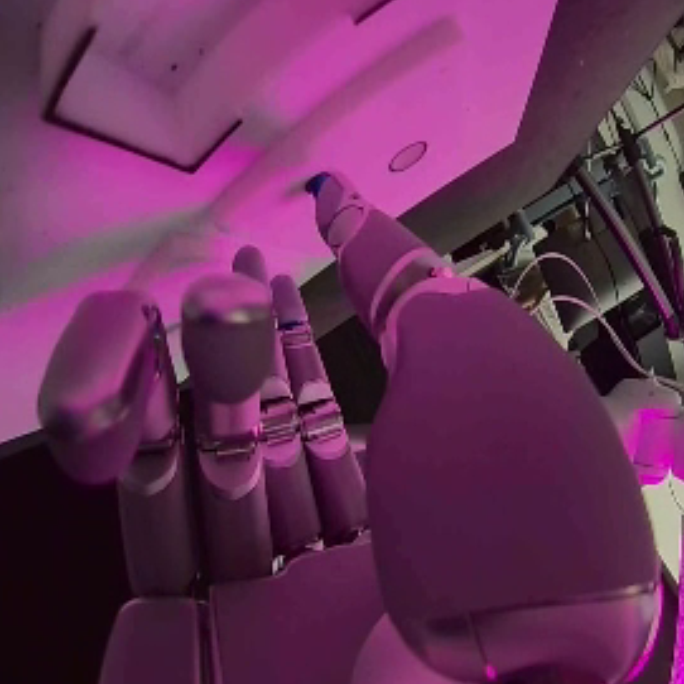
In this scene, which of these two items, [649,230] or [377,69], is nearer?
[377,69]

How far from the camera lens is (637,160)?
451mm

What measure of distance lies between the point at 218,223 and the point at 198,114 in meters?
0.077

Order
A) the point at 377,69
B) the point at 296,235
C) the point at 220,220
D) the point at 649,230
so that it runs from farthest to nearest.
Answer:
the point at 649,230 > the point at 296,235 > the point at 220,220 > the point at 377,69

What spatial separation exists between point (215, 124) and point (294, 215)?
97 mm

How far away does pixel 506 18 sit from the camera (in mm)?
99

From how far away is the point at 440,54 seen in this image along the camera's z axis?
0.328 feet

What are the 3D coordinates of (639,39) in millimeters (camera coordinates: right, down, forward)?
(202, -174, 141)

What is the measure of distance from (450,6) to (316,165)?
2.77 inches

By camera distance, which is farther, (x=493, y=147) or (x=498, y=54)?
(x=493, y=147)

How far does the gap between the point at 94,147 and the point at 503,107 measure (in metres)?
0.203

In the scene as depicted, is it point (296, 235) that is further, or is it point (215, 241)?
point (296, 235)

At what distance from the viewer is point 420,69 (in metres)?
0.104

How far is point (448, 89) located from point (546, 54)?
0.238ft

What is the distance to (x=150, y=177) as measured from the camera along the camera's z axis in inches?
3.77

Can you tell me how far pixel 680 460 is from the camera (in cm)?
30.3

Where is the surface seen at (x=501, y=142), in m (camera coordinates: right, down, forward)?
(0.118, -0.123, 0.222)

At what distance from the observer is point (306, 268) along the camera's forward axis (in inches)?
10.14

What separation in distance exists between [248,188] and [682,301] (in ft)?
2.498

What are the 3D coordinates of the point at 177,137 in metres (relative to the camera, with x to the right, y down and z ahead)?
(-0.037, -0.036, 0.066)

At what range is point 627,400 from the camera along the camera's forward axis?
13.98 inches

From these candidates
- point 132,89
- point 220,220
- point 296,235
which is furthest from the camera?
point 296,235

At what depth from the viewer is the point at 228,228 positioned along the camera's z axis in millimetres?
144
